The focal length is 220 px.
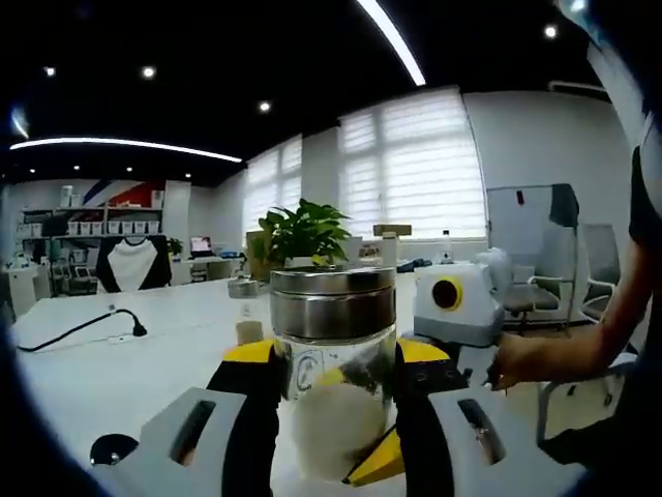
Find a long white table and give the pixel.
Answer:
(125, 362)

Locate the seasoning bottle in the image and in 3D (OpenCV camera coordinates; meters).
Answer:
(333,358), at (-0.002, 0.042, 0.073)

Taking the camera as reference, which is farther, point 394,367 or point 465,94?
point 465,94

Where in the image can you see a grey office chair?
[538,295]

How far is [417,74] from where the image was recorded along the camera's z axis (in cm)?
152.9

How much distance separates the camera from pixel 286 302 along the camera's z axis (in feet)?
0.26

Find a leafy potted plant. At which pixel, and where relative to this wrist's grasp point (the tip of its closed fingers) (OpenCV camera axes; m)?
(302, 230), offset (-0.130, -0.110, 0.682)

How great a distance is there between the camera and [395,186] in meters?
2.29

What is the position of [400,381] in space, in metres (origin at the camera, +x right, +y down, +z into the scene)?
(0.027, 0.058, 0.078)

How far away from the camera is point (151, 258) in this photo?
0.77 m

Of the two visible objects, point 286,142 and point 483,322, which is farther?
point 286,142

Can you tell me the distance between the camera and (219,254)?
3.00 m

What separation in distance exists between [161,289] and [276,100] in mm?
2836

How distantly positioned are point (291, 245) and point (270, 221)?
0.444ft

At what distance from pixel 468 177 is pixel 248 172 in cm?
379.0

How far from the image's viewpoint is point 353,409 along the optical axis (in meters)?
0.07

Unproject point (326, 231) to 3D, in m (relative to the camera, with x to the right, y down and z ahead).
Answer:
(-0.043, -0.056, 0.816)

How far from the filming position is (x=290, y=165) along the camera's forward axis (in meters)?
3.23

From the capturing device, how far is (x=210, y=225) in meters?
4.59

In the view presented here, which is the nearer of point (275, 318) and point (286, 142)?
point (275, 318)

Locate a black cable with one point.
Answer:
[83,326]

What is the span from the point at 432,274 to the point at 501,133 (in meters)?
2.36
